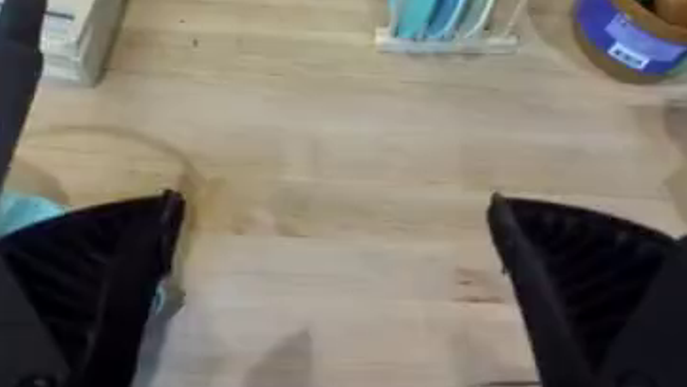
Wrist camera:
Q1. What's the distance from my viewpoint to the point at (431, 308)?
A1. 21.0 inches

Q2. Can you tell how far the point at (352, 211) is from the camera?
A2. 21.8 inches

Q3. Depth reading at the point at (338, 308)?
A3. 20.7 inches

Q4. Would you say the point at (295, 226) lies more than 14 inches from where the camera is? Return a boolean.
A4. true

